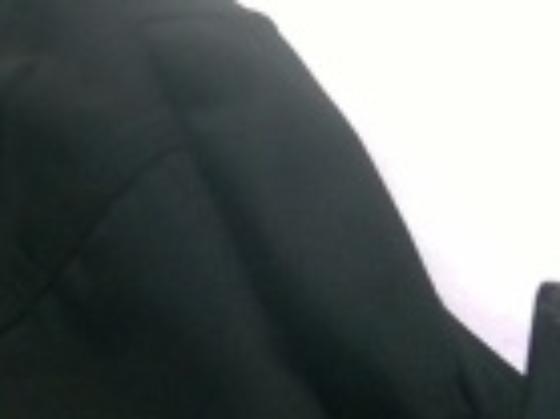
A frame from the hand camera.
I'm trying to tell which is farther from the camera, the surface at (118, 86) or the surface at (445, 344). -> the surface at (118, 86)
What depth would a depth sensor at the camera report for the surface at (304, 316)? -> 5.9 in
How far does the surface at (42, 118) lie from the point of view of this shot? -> 6.6 in
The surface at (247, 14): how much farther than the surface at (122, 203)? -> 1.1 in
